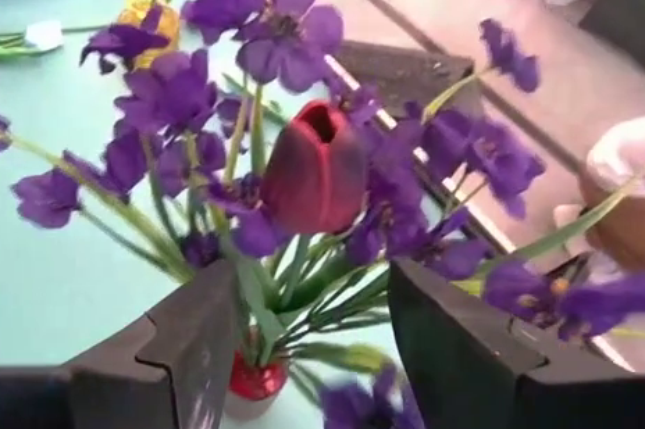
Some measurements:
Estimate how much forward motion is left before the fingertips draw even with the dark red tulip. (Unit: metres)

0.032

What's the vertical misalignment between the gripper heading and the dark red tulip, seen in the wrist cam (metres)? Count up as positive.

0.019

